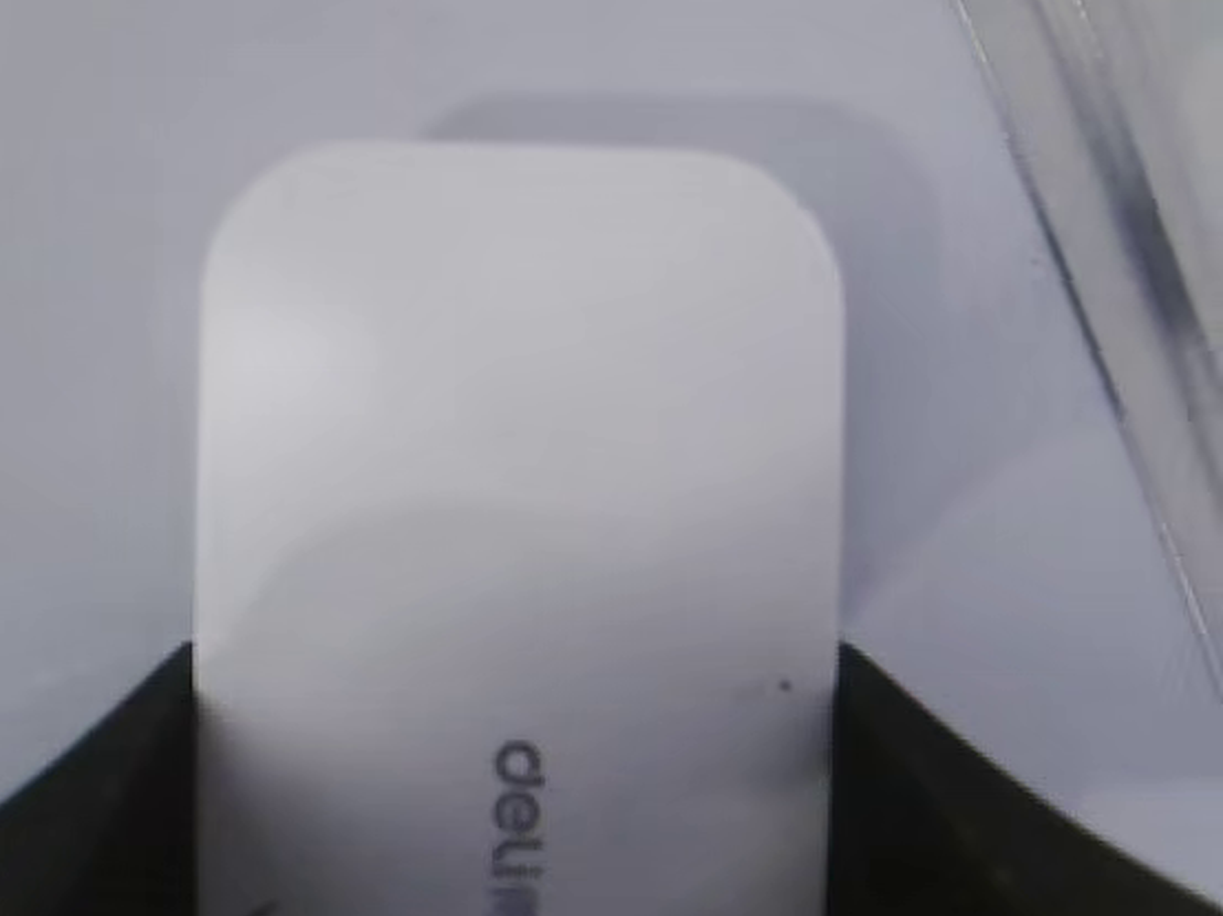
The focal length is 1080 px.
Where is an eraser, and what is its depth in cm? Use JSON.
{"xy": [517, 597], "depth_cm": 10.6}
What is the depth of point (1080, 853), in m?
0.08
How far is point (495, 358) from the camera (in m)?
0.11
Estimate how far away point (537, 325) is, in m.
0.11
